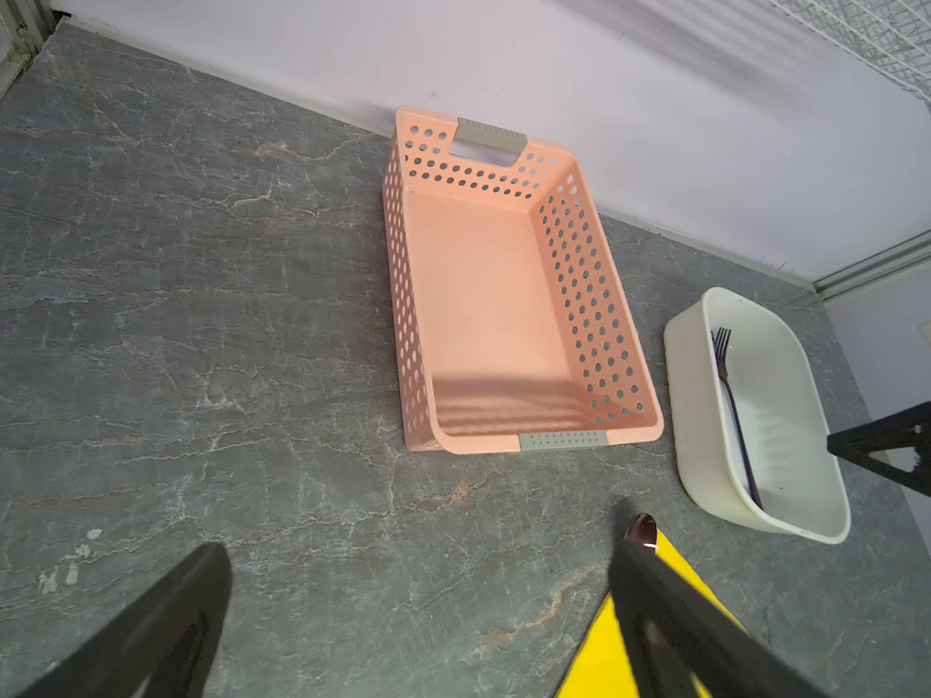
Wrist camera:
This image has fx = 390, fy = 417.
Check whether the pink perforated basket at 523,371 sits less than 6 inches away from the jaw tips. Nope
